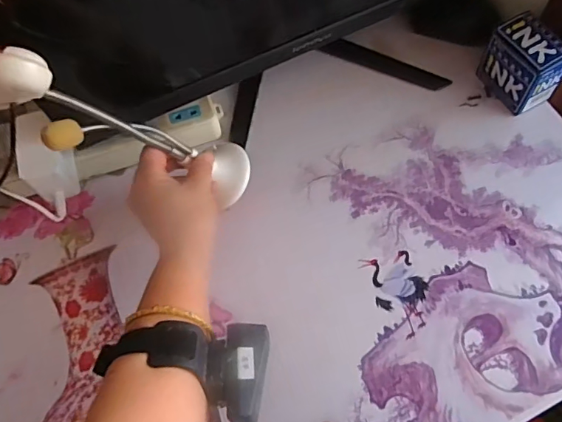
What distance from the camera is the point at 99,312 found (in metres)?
0.47

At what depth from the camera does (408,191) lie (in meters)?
0.49

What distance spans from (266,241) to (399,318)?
0.15 metres

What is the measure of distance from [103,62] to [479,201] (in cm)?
39.4

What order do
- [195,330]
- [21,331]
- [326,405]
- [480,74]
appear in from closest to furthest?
[195,330], [326,405], [21,331], [480,74]

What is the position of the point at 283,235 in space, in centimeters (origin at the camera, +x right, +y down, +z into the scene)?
(0.4, 2.5, 48.5)

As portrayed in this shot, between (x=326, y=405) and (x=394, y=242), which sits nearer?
(x=326, y=405)

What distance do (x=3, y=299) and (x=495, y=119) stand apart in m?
0.54

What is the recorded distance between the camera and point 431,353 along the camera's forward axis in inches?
16.51

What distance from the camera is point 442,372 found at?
412 mm

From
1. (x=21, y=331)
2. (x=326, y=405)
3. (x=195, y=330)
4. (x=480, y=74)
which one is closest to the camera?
(x=195, y=330)

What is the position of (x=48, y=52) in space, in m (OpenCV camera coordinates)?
(-0.205, -0.140, 0.447)

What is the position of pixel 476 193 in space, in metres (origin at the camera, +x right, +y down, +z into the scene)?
(0.204, -0.018, 0.482)

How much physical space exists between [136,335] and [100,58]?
0.28 metres

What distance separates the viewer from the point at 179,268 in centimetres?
38.3

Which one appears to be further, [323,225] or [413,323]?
[323,225]

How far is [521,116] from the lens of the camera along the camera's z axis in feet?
1.68

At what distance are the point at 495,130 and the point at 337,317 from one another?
0.27 meters

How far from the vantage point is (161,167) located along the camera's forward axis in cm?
42.7

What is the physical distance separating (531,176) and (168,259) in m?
0.37

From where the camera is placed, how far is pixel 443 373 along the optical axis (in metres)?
0.41

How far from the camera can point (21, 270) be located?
496 millimetres

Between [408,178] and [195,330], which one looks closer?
[195,330]
